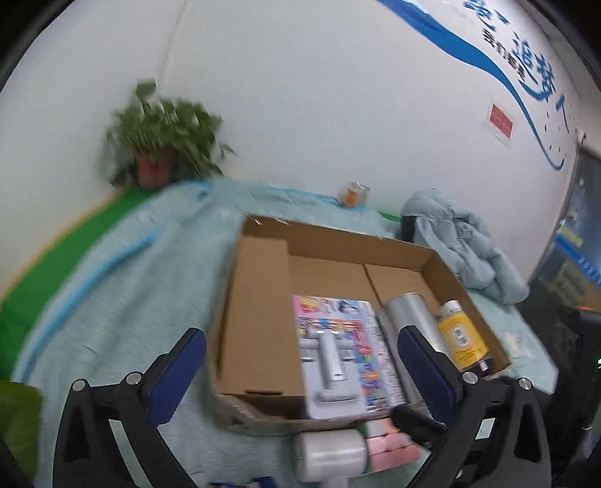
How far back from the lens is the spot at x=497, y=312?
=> 54.5 centimeters
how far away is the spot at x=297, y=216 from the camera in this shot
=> 78.0 centimeters
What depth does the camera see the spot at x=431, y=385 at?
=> 6.9 centimeters
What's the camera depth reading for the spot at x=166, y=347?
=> 27.1 centimeters
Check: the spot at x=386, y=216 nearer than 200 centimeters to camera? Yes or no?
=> Yes
